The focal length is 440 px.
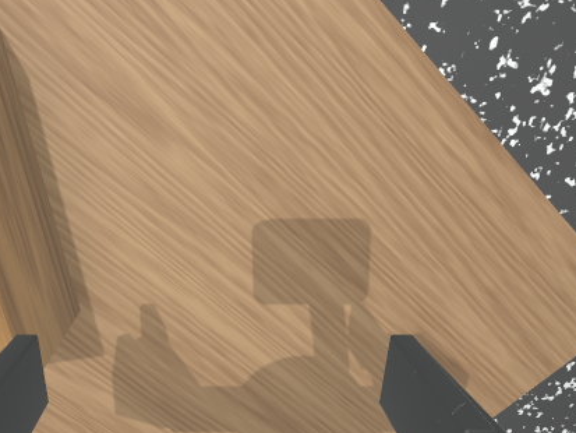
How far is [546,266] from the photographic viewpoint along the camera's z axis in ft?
0.826

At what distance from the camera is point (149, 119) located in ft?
0.653

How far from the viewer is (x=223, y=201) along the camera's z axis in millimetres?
213

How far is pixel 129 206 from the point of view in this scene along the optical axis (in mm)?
205

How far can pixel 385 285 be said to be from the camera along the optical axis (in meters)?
0.239

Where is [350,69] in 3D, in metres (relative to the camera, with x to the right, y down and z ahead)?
(0.025, -0.063, 0.212)

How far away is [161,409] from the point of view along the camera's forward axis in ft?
0.761

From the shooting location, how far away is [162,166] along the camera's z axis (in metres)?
0.204

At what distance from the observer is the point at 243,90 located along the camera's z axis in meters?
0.204

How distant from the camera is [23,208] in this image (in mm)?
166
